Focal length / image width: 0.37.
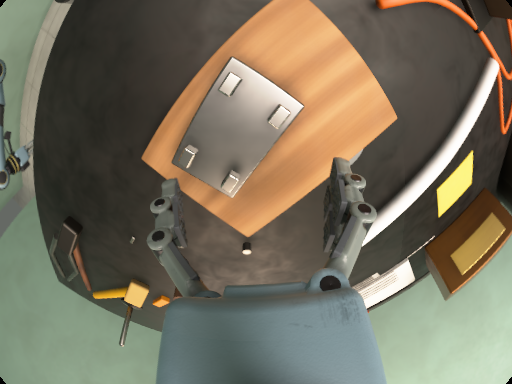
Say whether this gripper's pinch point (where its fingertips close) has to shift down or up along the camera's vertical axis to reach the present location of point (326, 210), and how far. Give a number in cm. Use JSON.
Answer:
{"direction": "down", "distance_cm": 2.0}

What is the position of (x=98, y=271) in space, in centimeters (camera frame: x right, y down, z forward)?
(-52.0, 26.3, 43.7)

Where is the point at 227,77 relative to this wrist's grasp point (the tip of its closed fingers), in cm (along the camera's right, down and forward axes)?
(-2.5, -9.6, 0.2)

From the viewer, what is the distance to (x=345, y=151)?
212 millimetres

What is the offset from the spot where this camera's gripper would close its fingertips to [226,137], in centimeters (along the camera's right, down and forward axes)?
(-3.0, -5.1, 4.8)

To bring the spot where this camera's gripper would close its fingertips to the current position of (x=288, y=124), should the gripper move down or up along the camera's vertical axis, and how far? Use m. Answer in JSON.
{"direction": "up", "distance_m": 0.063}

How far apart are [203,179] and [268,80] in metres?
0.13

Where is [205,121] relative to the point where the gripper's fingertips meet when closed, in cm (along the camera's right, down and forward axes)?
(-5.1, -6.7, 3.8)

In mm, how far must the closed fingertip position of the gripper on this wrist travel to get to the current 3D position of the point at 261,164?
84

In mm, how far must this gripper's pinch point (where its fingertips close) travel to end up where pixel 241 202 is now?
114

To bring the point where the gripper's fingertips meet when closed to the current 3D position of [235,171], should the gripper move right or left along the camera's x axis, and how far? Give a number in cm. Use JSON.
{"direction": "left", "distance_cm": 2.2}

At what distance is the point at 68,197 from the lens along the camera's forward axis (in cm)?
26.2

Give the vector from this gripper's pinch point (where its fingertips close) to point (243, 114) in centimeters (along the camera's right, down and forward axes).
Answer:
(-1.2, -7.1, 3.4)

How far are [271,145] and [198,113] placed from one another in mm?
84

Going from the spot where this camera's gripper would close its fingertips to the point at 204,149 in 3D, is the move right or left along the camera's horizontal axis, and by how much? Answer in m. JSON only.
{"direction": "left", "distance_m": 0.056}

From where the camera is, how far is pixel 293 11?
12.7cm

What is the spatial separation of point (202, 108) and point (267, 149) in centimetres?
8.1

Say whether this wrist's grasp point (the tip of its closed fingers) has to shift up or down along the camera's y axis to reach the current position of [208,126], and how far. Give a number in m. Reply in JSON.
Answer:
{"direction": "up", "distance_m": 0.062}

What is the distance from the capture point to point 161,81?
17.7 cm

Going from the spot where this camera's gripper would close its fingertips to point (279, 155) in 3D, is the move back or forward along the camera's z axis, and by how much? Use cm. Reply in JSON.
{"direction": "forward", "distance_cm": 7.2}
